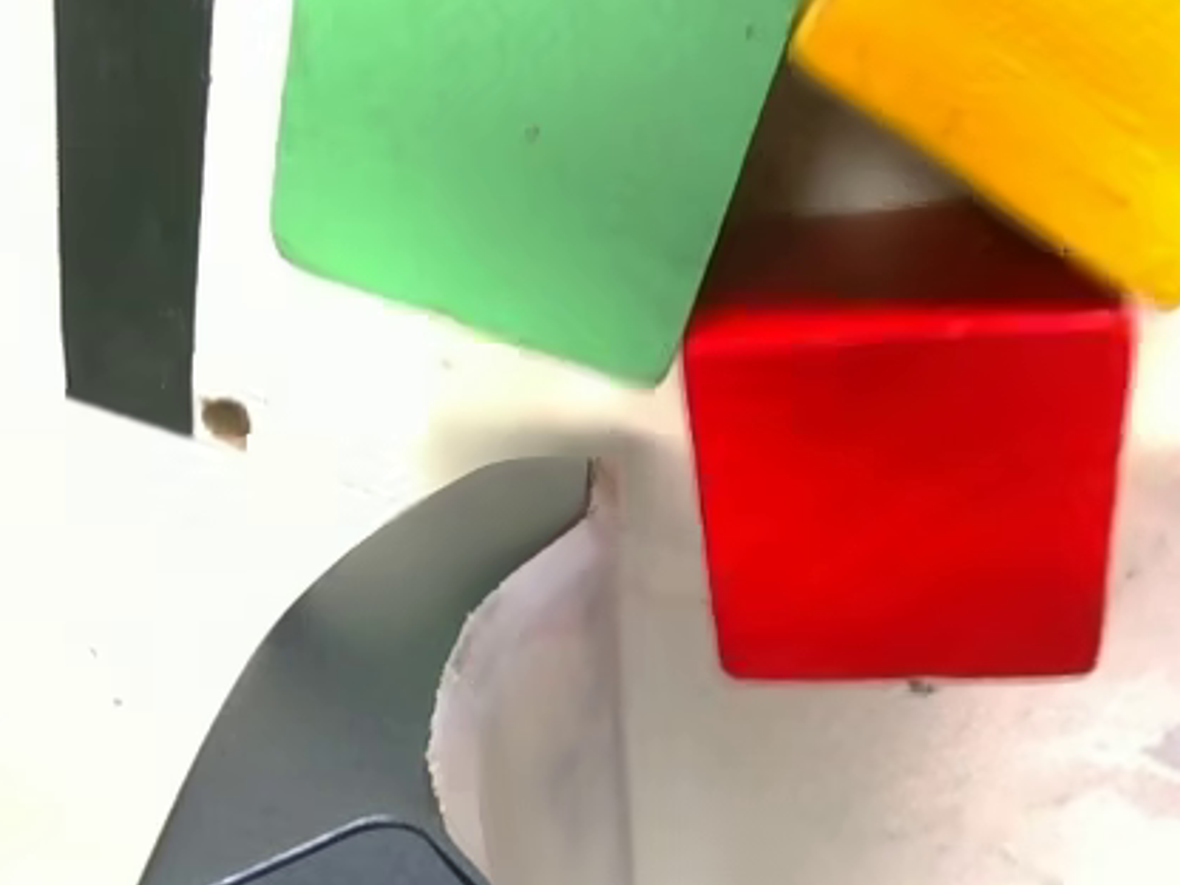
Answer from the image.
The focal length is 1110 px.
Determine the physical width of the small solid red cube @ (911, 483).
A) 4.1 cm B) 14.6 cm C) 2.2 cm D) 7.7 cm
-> A)
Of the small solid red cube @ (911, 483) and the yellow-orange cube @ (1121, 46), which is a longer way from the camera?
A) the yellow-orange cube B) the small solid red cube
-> B)
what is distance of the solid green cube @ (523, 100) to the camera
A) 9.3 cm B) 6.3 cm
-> A)
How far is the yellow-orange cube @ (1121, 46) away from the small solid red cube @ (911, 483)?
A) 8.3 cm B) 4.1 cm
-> B)
